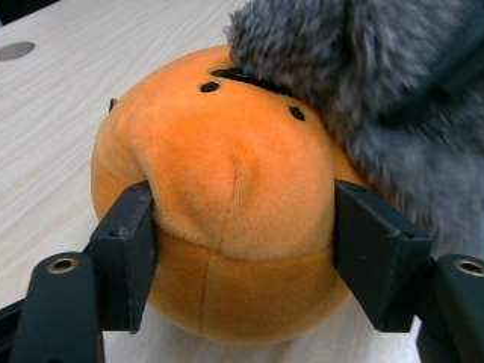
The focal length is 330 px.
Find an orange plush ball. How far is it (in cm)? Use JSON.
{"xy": [226, 204], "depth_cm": 7.9}
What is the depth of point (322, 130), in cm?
10.5
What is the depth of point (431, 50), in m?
0.093
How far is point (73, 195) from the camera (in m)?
0.223
